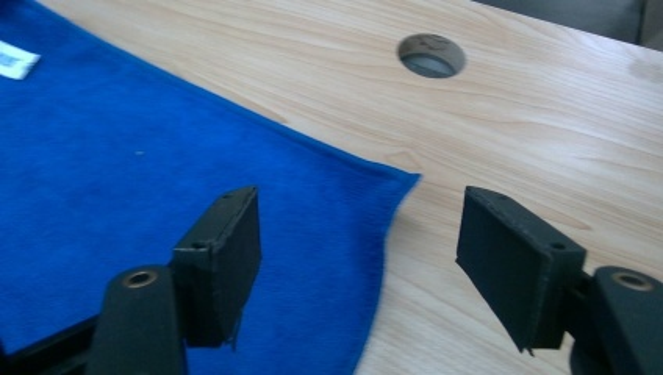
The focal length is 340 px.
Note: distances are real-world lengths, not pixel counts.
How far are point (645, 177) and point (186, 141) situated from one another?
0.265 meters

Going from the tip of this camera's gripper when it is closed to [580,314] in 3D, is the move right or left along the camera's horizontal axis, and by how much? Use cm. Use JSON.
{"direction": "right", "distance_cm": 4.0}

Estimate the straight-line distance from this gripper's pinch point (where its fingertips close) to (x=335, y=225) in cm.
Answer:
6.1

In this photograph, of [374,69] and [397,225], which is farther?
[374,69]

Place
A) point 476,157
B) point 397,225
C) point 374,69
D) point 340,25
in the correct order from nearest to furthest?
point 397,225 < point 476,157 < point 374,69 < point 340,25

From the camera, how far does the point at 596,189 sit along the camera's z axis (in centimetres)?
19.0

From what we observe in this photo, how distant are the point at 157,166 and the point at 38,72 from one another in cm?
11.6

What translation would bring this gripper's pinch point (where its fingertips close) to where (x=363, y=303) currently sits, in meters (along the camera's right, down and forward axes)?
(0.006, 0.046, 0.040)

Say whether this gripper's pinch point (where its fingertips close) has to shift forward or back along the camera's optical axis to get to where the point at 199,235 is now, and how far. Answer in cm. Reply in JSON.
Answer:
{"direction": "back", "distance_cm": 4.1}

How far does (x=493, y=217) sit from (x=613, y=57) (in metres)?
0.261

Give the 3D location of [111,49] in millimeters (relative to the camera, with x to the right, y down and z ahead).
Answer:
(-146, -92, 225)

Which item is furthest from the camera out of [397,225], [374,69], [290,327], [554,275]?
[374,69]

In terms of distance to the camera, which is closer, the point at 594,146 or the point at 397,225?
the point at 397,225

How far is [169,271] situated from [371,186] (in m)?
0.130

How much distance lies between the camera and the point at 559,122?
215 mm

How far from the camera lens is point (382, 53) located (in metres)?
0.244

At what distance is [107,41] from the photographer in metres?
0.240

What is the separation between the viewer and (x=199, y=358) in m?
0.138

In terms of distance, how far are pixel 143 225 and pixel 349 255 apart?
0.102m

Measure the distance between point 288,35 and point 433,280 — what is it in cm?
19.8

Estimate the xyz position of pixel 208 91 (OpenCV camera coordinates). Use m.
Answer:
(-0.076, -0.060, 0.212)

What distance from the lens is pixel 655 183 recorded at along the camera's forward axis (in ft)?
0.634

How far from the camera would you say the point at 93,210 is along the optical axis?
170 millimetres

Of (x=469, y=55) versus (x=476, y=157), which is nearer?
(x=476, y=157)

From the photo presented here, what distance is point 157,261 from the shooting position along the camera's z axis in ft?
0.517

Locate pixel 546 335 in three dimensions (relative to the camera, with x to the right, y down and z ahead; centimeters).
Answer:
(4.6, 3.2, 7.2)

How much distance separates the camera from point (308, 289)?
0.155 meters
